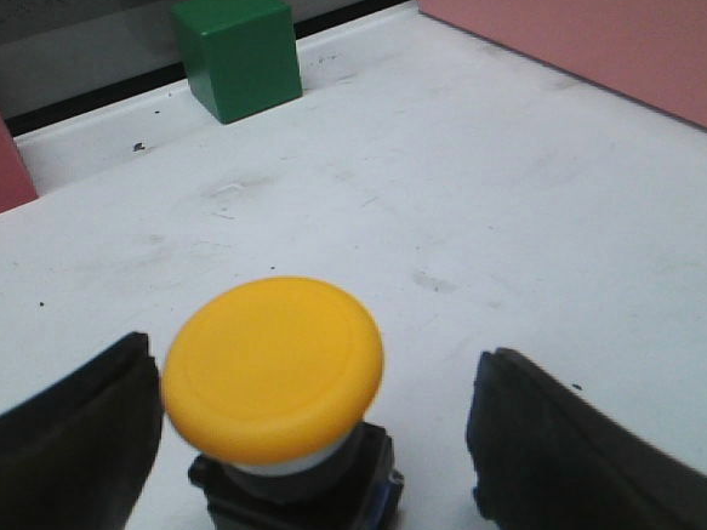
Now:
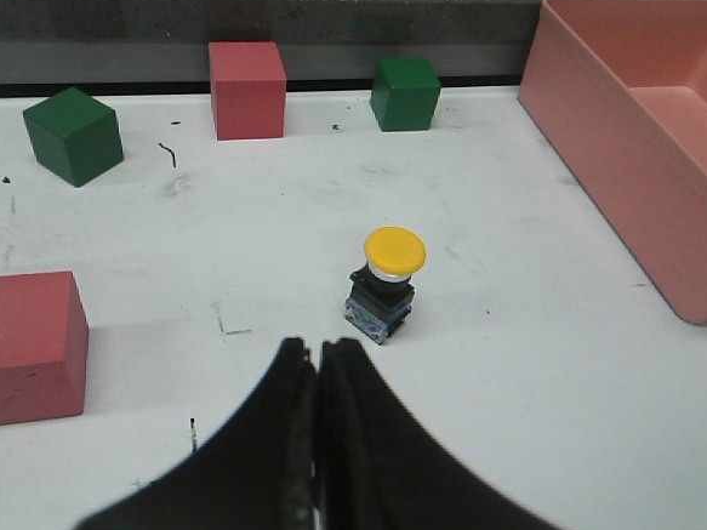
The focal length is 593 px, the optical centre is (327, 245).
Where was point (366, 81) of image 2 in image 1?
[177, 68]
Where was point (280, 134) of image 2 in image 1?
[35, 194]
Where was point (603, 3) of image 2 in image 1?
out of view
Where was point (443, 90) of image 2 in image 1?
[303, 39]
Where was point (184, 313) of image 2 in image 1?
out of view
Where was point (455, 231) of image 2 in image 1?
[419, 236]
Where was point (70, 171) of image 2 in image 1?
out of view
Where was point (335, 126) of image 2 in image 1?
[138, 146]
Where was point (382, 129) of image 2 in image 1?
[223, 121]
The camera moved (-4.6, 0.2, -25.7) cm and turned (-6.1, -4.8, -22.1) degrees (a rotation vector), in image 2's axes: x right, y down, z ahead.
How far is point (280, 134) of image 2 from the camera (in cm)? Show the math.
Same point in image 1: (35, 194)
Lens distortion: small
With the camera's turn undone = (35, 194) rotated by (6.1, 4.8, 22.1) degrees = (139, 38)
Parallax in x = 139 - 280 = -141 px
Pixels from centre = 139 - 327 = -188 px
Depth = (focal length * move right - pixels from centre * move ahead) / parallax = (593 * (-4.6) - (-188) * (-25.7)) / (-141) = (-2727.8 - 4831.6) / (-141) = -7559.4 / (-141) = 53.6 cm
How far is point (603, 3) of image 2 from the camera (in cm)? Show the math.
Same point in image 1: out of view, so can't triangulate
Estimated depth ~ 56.4 cm
